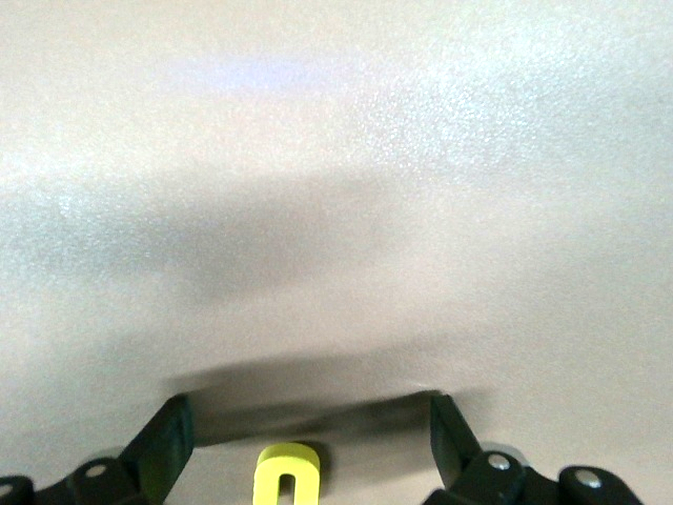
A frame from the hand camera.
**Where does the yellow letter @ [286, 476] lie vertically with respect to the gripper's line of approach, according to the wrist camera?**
2.1 centimeters down

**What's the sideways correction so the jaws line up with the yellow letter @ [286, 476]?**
0.9 centimeters left

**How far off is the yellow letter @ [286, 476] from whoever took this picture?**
15.1 centimeters

